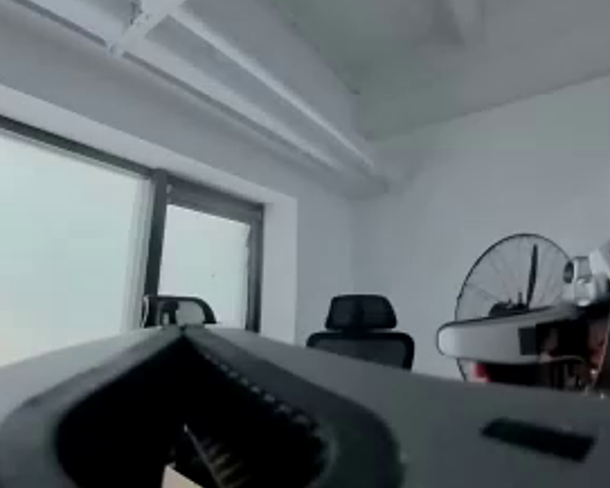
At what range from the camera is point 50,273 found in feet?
3.675

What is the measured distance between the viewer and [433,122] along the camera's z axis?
112.44 inches

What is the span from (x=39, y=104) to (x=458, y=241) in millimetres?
2773

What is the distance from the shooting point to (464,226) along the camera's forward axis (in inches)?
104.65

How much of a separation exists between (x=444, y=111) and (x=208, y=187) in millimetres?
2141

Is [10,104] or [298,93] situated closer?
[10,104]

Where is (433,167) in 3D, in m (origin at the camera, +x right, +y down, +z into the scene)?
(1.059, -0.580, 2.822)

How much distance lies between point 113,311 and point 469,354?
150.5cm

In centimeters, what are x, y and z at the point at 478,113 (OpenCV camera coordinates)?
(146.0, -97.2, 269.1)

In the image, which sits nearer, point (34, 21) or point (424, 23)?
point (34, 21)

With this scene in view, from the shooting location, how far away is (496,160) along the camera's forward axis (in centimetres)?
259.6

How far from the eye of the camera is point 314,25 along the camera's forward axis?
248.0cm

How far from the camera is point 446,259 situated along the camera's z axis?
2.695 metres

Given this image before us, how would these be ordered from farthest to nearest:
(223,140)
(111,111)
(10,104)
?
(223,140) > (111,111) > (10,104)

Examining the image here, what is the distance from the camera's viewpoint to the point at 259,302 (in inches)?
85.98

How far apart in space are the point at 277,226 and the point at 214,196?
479 mm

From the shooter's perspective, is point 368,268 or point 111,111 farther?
point 368,268

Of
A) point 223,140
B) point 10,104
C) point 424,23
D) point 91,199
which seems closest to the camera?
point 10,104

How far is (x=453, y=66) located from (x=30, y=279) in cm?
342.9

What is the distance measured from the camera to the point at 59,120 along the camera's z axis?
3.115ft

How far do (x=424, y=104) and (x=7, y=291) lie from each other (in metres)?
3.229

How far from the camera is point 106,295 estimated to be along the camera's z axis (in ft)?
4.455

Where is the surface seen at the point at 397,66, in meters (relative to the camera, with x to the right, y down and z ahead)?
(0.958, -1.607, 3.044)
